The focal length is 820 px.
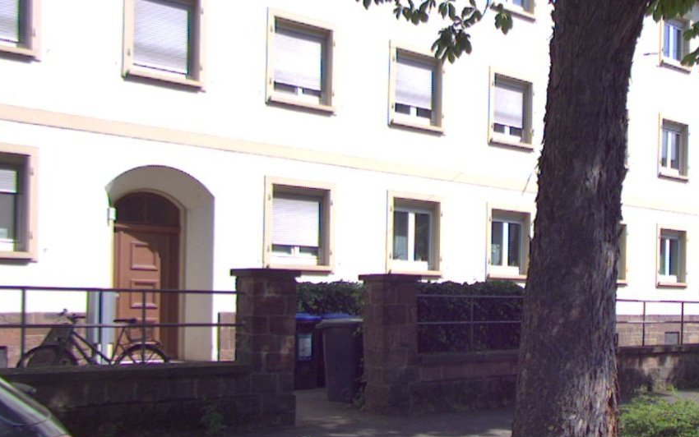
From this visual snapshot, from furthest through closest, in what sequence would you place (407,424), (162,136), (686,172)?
(686,172)
(162,136)
(407,424)

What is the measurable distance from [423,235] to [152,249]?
19.1ft

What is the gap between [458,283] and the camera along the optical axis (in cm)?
1101

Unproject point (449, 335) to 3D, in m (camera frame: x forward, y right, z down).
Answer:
(10.77, 1.34, 1.50)

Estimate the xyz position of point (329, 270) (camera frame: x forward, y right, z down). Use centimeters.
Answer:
(1613, -36, 99)

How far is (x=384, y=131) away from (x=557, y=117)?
37.7ft

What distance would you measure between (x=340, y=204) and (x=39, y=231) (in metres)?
5.44

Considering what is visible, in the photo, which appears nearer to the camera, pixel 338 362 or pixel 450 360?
pixel 450 360

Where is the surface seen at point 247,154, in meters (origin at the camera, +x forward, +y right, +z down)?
(15.40, -1.81, -1.10)

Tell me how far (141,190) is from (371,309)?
6.73m

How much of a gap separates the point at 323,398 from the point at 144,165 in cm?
570

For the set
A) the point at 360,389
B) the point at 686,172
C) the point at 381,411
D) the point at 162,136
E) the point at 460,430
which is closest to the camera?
the point at 460,430

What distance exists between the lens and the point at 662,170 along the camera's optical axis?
21.8 m

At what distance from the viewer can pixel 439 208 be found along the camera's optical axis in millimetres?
17699

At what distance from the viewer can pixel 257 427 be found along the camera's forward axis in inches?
334

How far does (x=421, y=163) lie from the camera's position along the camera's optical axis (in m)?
17.5

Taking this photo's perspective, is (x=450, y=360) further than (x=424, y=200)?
No

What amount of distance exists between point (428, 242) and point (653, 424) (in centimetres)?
1160

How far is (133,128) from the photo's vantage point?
14.4m

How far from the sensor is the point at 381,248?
16.8 meters

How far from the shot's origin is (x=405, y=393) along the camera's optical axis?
950cm

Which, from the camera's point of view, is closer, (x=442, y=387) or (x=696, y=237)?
(x=442, y=387)

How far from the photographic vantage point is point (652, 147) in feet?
71.1
